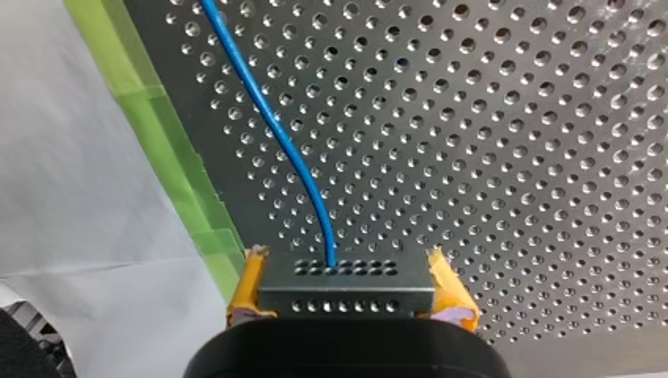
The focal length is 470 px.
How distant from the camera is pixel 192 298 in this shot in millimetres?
461

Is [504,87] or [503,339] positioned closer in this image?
[504,87]

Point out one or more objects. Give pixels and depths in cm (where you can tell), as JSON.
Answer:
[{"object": "table", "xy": [511, 158], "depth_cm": 32.4}, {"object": "connector", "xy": [347, 287], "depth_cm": 10.8}, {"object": "cable", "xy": [276, 129]}, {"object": "white sheet", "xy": [70, 196], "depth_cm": 41.7}]

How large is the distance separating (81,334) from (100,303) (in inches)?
3.21

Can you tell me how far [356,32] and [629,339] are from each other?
34.7 centimetres

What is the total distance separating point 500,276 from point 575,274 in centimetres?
5.6

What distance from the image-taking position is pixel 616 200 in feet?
1.089

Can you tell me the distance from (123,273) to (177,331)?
0.275 feet

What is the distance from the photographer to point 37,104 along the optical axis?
36.0cm

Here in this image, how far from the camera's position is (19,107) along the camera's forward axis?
365mm

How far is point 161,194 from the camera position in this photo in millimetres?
389

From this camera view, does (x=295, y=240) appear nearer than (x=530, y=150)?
No

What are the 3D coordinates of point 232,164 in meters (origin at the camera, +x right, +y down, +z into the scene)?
(-0.079, -0.029, 0.359)

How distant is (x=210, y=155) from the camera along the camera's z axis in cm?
35.7

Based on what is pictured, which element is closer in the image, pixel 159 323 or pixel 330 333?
pixel 330 333

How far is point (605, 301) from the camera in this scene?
38.7cm

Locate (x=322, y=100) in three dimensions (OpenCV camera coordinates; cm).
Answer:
(-0.9, -6.9, 31.8)

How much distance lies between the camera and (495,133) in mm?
315
